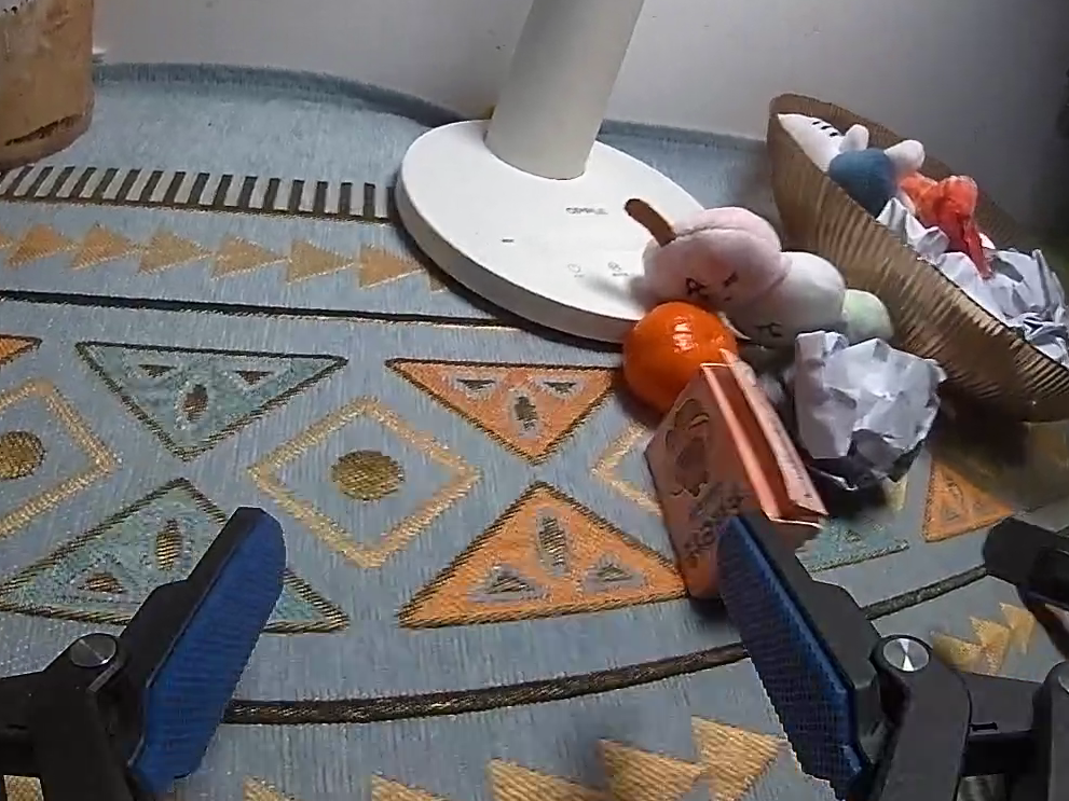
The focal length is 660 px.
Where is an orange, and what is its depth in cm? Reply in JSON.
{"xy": [677, 336], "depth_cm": 21.0}
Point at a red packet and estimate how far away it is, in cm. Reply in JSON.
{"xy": [720, 454], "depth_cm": 17.0}
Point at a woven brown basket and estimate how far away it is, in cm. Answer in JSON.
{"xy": [989, 361], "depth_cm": 21.9}
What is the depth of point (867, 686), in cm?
6.4
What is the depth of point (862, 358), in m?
0.195
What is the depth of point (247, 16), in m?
0.296
